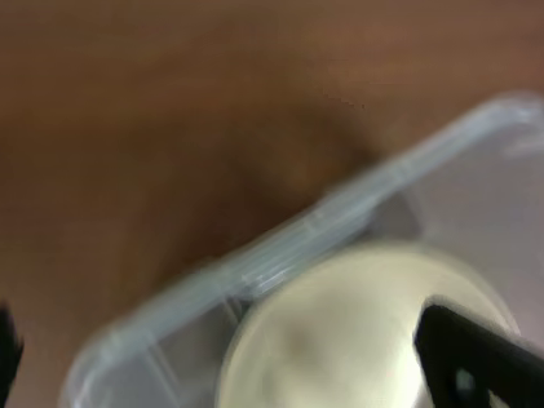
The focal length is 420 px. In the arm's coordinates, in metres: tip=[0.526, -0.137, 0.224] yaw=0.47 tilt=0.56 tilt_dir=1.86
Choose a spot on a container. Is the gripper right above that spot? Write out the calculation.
Container: pixel (489, 194)
Going straight down, the gripper lands at: (185, 249)
Offset right in the picture ≈ 0.260 m
Offset up in the picture ≈ 0.048 m
Picture right, in the arm's axes = (cos(yaw), sin(yaw)) = (cos(0.47), sin(0.47)) = (0.892, 0.453)
Picture up, in the arm's axes = (-sin(yaw), cos(yaw)) = (-0.453, 0.892)
Move = offset right × picture right + offset up × picture up = 0.260 × (0.892, 0.453) + 0.048 × (-0.453, 0.892) = (0.210, 0.161) m
Target = tip + move = (0.526, -0.137) + (0.210, 0.161) = (0.736, 0.024) m
Length of the move = √(0.210² + 0.161²) = 0.265 m
Lined up (within 0.02 m)? 0.265 ≥ 0.02, so no
